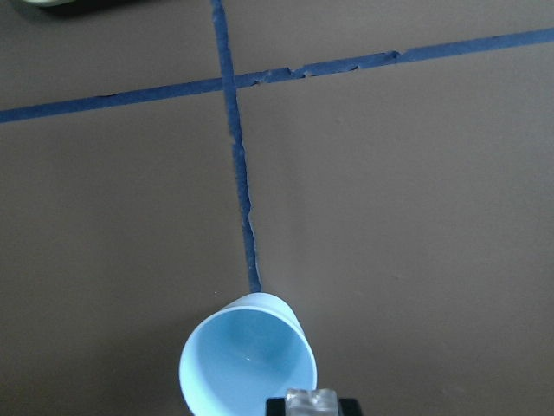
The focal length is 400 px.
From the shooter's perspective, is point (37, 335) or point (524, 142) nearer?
point (524, 142)

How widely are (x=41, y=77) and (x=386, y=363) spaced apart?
34.7cm

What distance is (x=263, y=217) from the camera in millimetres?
305

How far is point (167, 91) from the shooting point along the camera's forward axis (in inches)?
12.14

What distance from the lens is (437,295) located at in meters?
0.30

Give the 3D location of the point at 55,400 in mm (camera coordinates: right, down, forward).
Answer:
(-176, 154, 316)

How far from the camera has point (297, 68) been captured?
30.3 cm

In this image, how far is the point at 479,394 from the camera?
0.30 metres

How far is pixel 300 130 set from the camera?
303 millimetres

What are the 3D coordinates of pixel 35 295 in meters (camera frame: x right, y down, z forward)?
(-0.192, 0.070, 0.316)

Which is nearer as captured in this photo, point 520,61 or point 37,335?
point 520,61

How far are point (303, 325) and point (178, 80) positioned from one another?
21.0cm

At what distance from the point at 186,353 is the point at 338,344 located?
12.6 centimetres

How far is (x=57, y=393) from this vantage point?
31.6 centimetres

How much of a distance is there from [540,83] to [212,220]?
26.4cm

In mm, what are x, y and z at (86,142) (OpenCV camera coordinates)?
(-150, -50, 312)

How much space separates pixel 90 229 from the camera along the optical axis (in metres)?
0.31

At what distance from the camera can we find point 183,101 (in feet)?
1.01

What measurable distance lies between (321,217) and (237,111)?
0.10 metres

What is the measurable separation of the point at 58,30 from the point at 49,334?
0.783 ft
